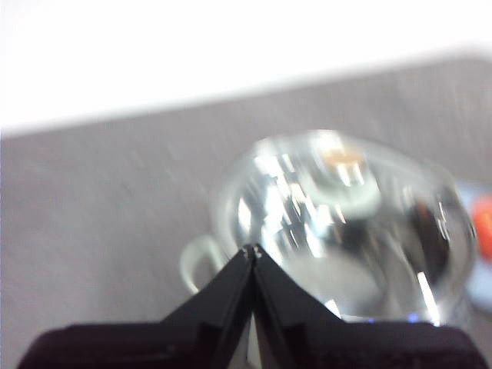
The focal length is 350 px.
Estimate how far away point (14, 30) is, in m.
0.627
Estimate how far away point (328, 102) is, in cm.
80.7
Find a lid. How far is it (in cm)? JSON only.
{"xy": [397, 244], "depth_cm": 40.1}
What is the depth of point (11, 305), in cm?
41.5
